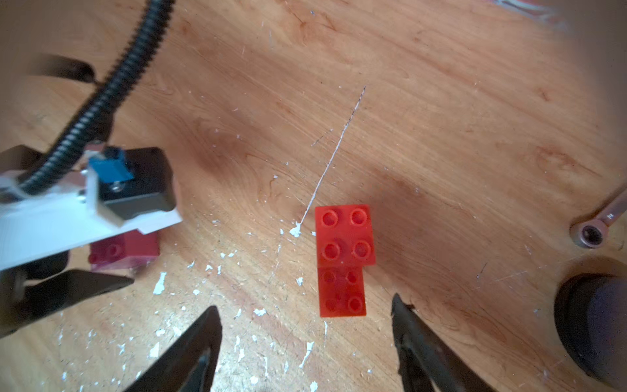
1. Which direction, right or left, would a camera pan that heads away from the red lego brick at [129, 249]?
Right.
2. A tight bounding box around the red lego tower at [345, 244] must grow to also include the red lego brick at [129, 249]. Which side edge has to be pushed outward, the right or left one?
Left.
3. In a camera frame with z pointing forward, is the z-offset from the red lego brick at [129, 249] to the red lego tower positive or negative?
Negative.
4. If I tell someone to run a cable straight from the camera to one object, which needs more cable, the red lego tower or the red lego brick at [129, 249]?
The red lego brick.
